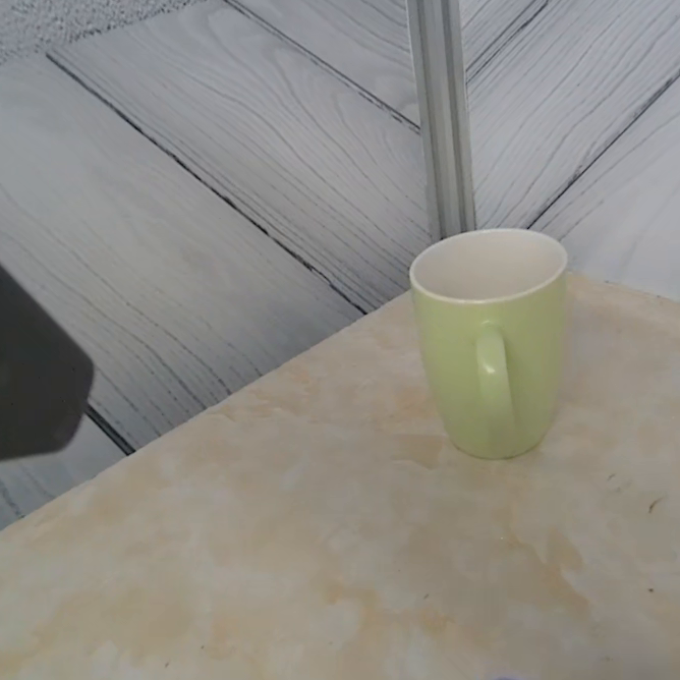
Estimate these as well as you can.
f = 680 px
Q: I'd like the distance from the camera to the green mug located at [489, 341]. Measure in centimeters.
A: 32.0cm
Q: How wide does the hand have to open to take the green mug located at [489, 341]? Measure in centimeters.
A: 7.0cm
